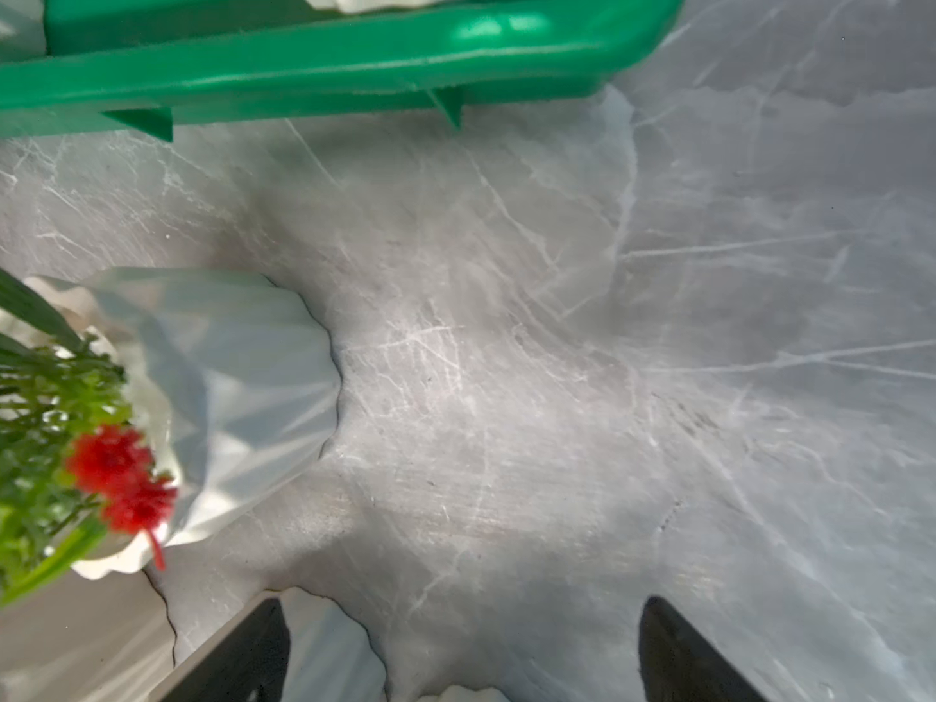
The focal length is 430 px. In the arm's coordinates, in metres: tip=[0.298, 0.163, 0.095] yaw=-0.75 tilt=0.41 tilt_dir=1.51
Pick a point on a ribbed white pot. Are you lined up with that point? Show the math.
Ribbed white pot: pixel (216, 341)
Going straight down, the gripper lands at: (520, 478)
Offset right in the image: about -0.088 m
Offset up in the image: about 0.053 m
Image right, in the arm's axes = (cos(yaw), sin(yaw)) = (cos(-0.75), sin(-0.75)) = (0.732, -0.682)
Image up, in the arm's axes = (-sin(yaw), cos(yaw)) = (0.682, 0.732)
Move = offset right * image right + offset up * image up = -0.088 * (0.732, -0.682) + 0.053 * (0.682, 0.732) = (-0.028, 0.099) m
Target = tip + move = (0.298, 0.163) + (-0.028, 0.099) = (0.270, 0.262) m
Distance to move = sqrt((-0.028)^2 + 0.099^2) = 0.103 m
Lined up (within 0.02 m)? 0.103 >= 0.02, so no
